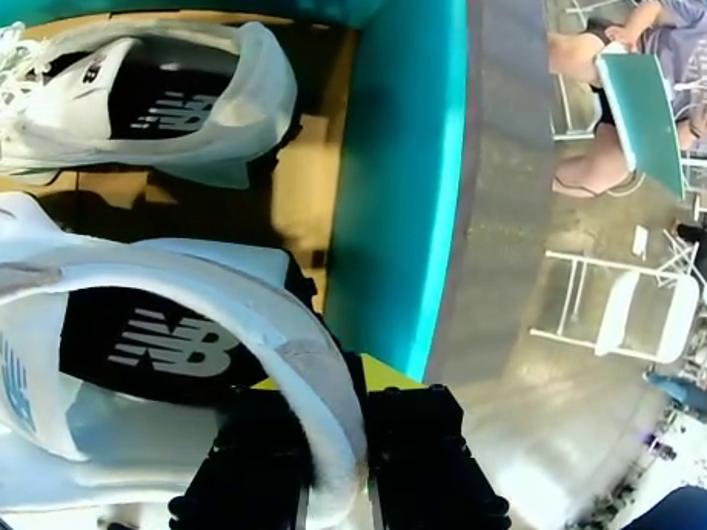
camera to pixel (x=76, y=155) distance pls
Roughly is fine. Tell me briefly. 0.11 meters or so.
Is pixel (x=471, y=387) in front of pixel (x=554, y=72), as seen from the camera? yep
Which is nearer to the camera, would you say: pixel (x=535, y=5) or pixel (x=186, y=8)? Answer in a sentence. Pixel (x=186, y=8) is nearer.
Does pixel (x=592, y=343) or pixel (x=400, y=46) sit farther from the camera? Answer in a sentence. It would be pixel (x=592, y=343).
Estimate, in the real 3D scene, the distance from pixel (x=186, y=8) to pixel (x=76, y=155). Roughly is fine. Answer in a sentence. That's roughly 0.15 meters.
